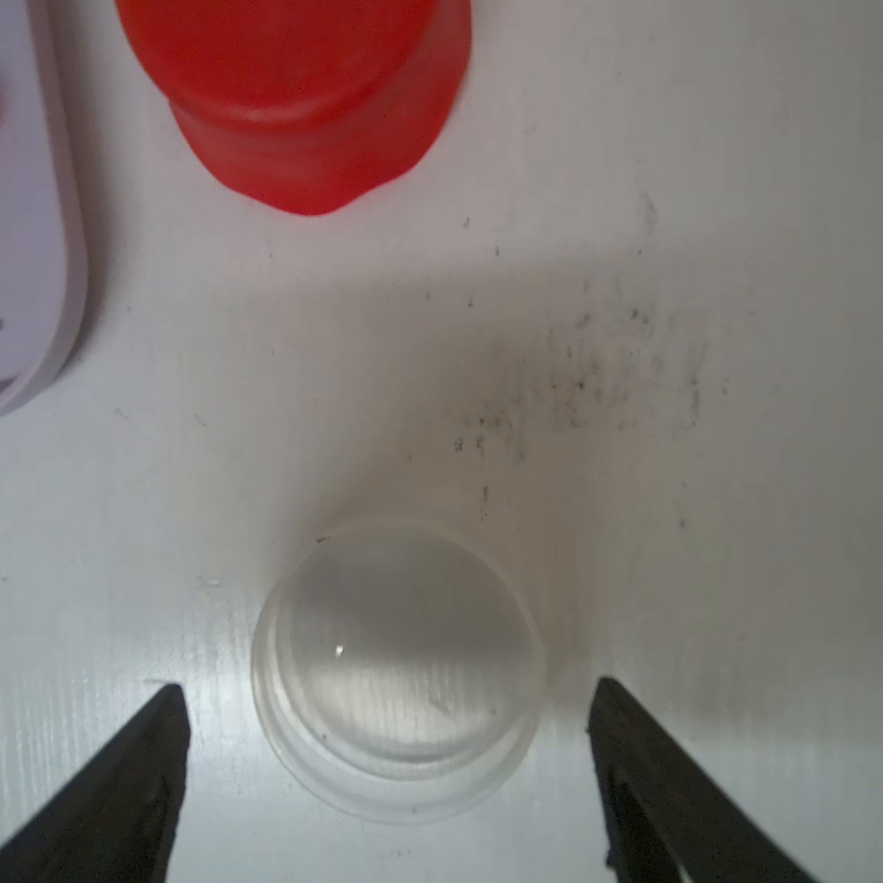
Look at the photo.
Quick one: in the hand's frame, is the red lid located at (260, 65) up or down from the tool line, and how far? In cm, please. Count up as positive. 10.3
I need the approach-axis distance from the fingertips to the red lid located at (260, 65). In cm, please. 4.7
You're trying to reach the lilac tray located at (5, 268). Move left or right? left
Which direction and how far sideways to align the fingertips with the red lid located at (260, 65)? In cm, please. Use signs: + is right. -2.3
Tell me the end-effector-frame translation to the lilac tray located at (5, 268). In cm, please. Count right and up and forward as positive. (-9.7, 6.6, 6.7)
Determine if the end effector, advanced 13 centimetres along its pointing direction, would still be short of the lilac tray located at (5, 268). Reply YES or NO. NO
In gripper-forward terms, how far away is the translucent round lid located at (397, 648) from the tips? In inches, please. 0.9
